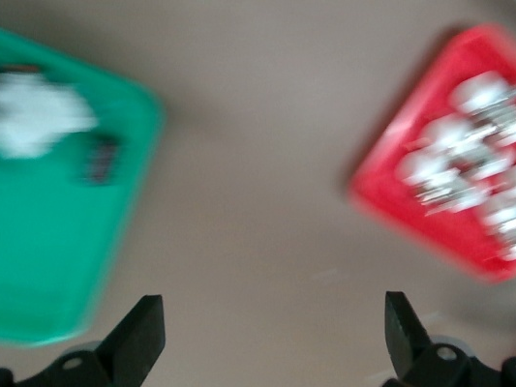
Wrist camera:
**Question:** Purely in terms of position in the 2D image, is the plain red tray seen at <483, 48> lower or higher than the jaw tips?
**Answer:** Higher

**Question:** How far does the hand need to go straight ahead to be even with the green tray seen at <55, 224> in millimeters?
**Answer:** 259 millimetres

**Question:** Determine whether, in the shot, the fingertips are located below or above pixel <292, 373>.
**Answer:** Above

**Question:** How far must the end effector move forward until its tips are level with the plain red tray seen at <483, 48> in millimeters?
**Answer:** 304 millimetres

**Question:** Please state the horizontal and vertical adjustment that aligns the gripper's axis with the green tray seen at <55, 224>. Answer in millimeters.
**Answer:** Left by 270 millimetres / down by 36 millimetres

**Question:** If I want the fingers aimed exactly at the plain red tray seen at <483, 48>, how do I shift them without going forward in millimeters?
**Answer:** Right by 232 millimetres / up by 170 millimetres

